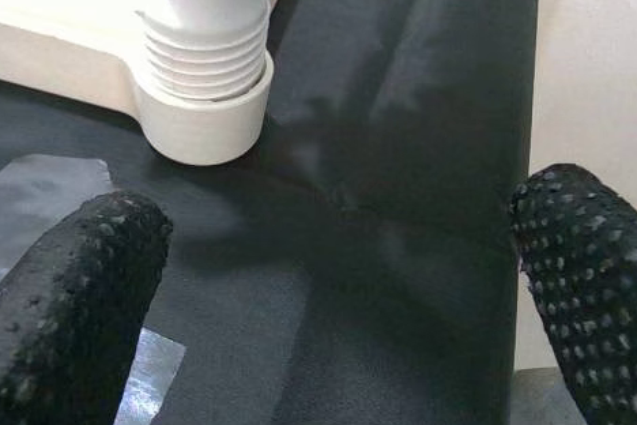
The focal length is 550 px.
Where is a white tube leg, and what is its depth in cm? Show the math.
Position in the image: (203, 74)
Endpoints: (145, 35), (266, 36)
Apparent size = √((266 − 145)² + (36 − 35)²) = 121 px
Real size ≈ 4.6 cm
Depth = focal length × real size / apparent size = 550 × 4.6 / 121 = 20.9 cm
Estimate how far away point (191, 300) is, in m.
0.20
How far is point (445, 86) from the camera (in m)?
0.30
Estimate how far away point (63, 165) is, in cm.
22.9
